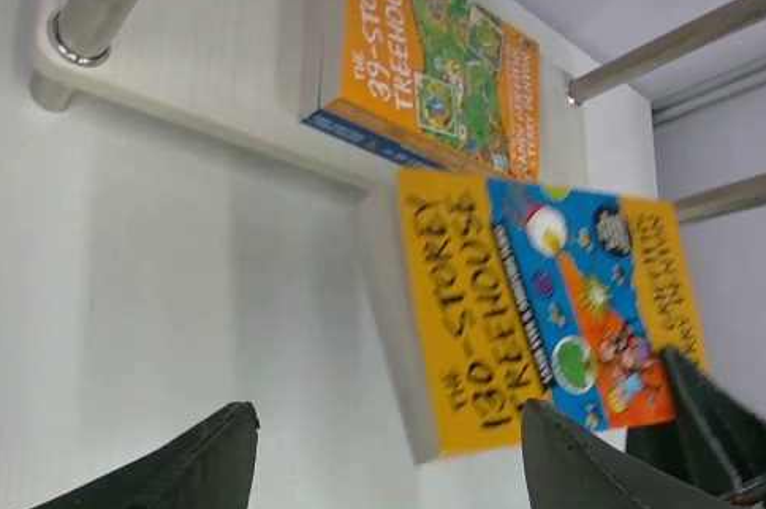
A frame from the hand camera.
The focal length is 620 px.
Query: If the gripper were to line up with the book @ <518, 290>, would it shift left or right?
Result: Right
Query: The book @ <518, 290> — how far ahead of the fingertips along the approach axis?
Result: 128 mm
